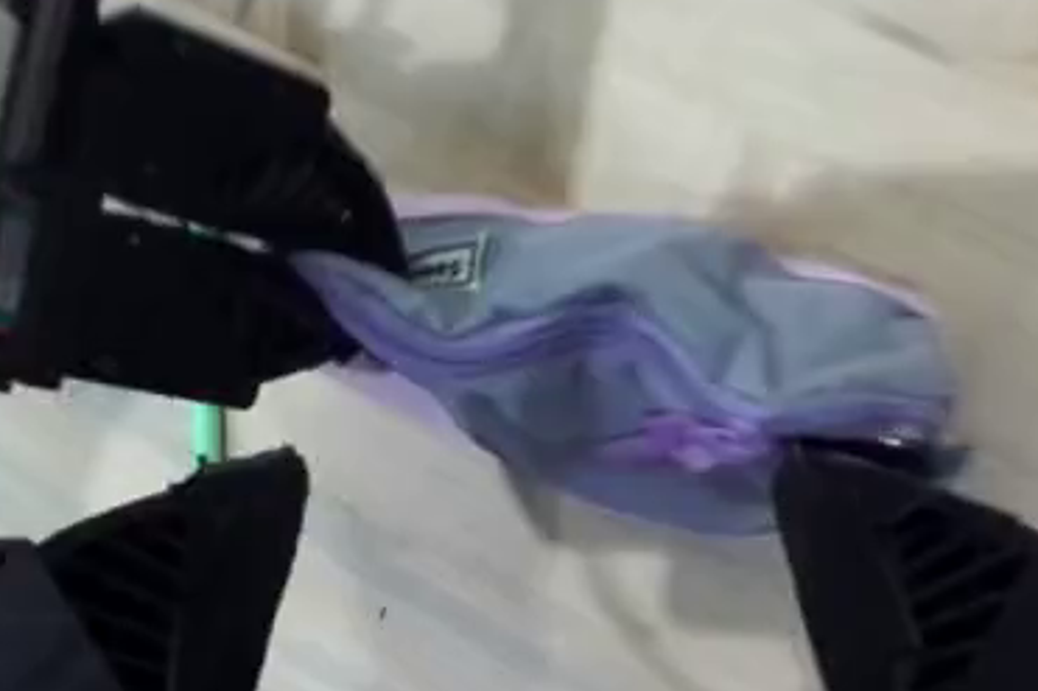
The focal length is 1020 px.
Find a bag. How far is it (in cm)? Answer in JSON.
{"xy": [616, 342], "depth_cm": 26.8}
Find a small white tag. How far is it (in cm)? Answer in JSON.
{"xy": [449, 267], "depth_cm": 29.8}
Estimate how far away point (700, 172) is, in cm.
33.6
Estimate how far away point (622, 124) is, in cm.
34.0
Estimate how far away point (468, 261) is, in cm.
29.9
